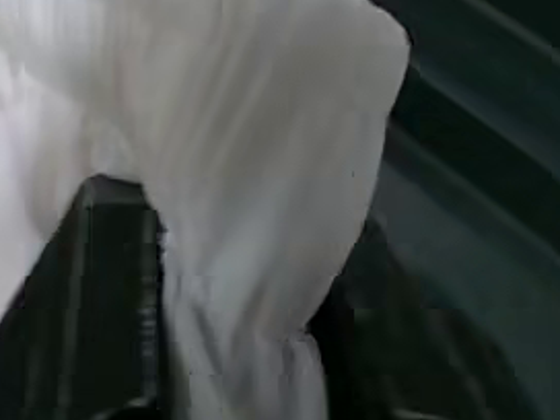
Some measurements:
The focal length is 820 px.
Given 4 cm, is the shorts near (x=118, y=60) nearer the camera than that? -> no
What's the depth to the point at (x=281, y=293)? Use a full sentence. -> The distance from the camera to the point at (x=281, y=293) is 6.4 cm.
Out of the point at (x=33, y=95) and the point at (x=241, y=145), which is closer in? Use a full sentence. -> Looking at the point at (x=33, y=95) and the point at (x=241, y=145), the camera sits closer to the point at (x=241, y=145).
